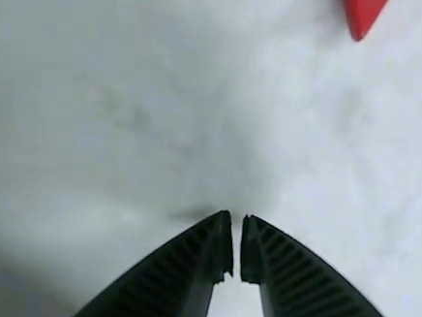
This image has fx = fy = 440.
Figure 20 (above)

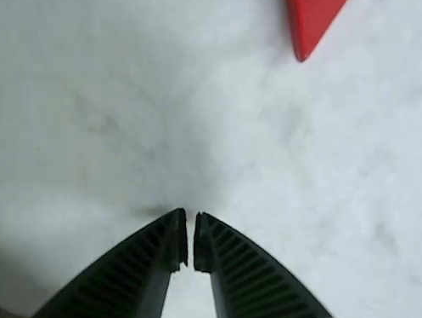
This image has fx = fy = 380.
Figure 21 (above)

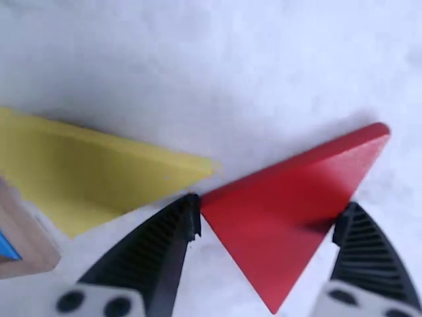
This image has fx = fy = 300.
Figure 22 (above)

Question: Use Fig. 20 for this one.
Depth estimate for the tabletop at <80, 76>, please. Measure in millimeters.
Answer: 112 mm.

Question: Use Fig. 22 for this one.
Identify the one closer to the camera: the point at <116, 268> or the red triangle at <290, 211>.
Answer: The point at <116, 268>.

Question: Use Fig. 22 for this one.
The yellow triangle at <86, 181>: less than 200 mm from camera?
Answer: Yes.

